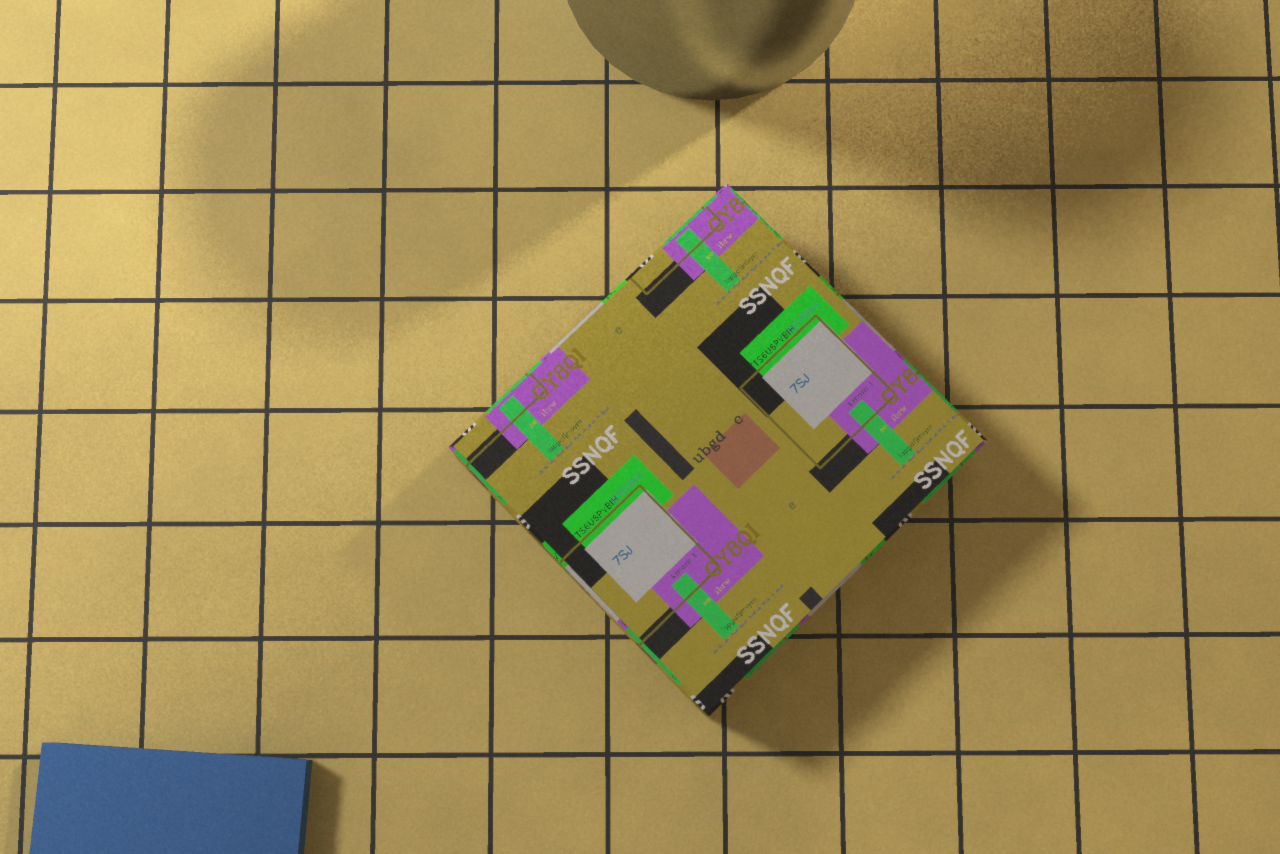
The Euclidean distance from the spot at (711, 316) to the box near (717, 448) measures 2.9 cm.
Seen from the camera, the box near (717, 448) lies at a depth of 41.4 cm.
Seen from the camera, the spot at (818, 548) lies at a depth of 41.0 cm.
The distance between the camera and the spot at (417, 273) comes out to 44.8 cm.
